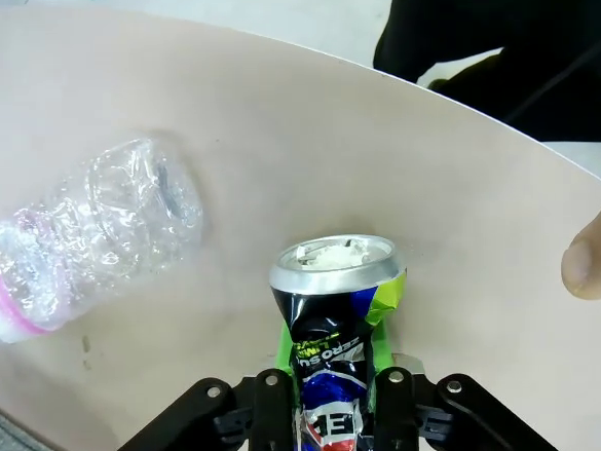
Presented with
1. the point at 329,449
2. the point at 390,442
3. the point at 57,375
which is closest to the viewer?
the point at 390,442

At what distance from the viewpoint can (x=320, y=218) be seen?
155 millimetres

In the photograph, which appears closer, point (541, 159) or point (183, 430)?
point (183, 430)

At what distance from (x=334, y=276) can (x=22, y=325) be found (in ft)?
0.43

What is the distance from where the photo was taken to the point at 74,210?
119 mm

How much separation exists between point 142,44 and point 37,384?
8.12 inches

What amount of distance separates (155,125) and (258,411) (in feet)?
0.41

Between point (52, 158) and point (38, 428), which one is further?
point (38, 428)

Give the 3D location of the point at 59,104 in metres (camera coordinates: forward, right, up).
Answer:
(0.151, -0.120, 0.061)

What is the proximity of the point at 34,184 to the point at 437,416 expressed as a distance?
0.667 feet

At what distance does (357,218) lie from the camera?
0.15 m

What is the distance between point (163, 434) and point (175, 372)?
0.317 ft

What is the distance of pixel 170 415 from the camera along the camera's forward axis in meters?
0.09

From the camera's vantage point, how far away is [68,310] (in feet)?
0.44

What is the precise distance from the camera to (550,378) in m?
0.16

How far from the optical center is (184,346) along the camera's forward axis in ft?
0.55

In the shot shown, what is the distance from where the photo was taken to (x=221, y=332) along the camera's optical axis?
0.541 ft

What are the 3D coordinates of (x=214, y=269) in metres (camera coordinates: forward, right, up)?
(0.160, -0.038, -0.019)

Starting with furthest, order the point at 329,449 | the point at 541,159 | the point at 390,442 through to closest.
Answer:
the point at 541,159, the point at 329,449, the point at 390,442

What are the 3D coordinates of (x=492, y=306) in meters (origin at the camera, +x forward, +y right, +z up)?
(0.158, 0.091, -0.038)

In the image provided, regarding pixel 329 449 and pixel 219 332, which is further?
pixel 219 332

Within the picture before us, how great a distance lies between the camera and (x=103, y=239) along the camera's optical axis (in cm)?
12.3

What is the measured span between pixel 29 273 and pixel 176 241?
64 millimetres
